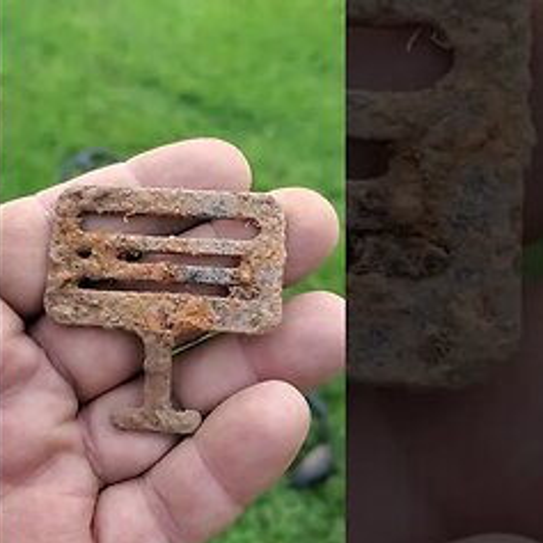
What's the range from the camera to the rusty metal buckle at [166, 280] (centimeters)? Answer: 38.1
teleop here, will the rusty metal buckle at [166, 280] fit between the pads at 2 cm open? True or false? Answer: false
